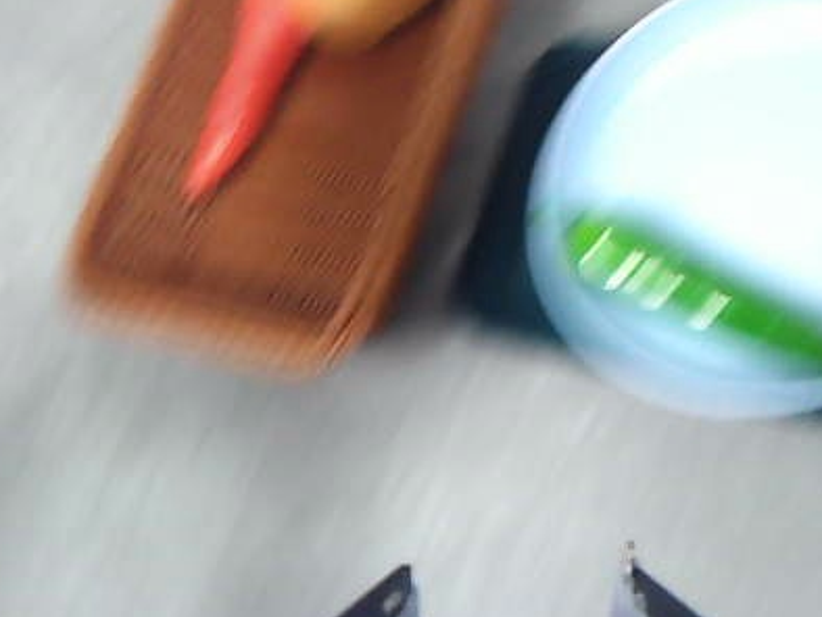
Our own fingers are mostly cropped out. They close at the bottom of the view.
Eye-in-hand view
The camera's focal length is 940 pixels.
1. how far to strafe and how far to raise or lower to aim at the red carrot
142 millimetres to the left and 53 millimetres up
2. Where does the pepper sit, left or right, with respect to the gripper?
Right
3. how far do I still have to push forward to be even with the red carrot
Approximately 409 millimetres
4. Along the line the hand is pointing, how far ahead of the fingertips does the pepper lie?
Approximately 253 millimetres
